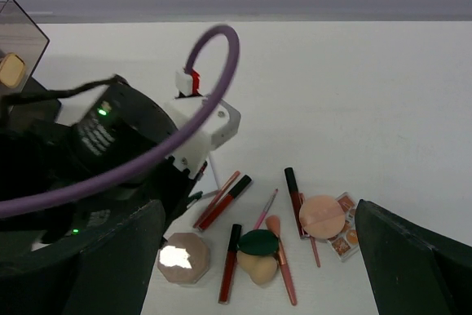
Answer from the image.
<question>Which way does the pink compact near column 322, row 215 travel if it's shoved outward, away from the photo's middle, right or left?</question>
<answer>right</answer>
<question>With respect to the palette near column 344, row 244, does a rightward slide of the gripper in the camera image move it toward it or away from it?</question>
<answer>toward it</answer>
